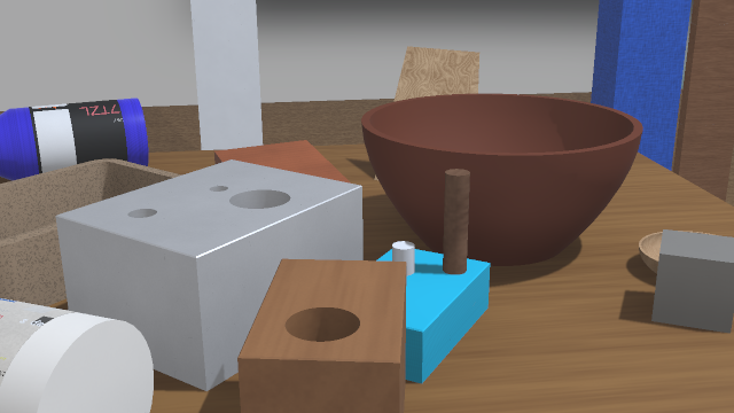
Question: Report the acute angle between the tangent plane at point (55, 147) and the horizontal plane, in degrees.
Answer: 84 degrees.

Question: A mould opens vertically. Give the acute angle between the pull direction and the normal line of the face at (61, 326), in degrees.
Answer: 2 degrees.

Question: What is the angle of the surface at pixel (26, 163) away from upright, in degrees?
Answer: 15 degrees.

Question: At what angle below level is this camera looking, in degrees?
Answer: 19 degrees.

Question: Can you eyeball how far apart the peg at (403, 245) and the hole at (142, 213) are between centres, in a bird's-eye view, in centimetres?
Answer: 11 cm.

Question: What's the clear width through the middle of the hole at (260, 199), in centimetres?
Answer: 3 cm.

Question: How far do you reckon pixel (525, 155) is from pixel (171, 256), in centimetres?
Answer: 17 cm.

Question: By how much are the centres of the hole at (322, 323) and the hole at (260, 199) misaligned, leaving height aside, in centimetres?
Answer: 12 cm.

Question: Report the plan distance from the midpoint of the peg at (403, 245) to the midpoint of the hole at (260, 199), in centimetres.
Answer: 7 cm.

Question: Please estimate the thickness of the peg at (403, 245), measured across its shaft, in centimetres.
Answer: 1 cm.

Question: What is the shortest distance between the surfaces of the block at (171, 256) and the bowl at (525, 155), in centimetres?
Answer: 3 cm.

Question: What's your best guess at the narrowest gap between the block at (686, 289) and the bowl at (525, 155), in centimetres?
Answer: 3 cm.

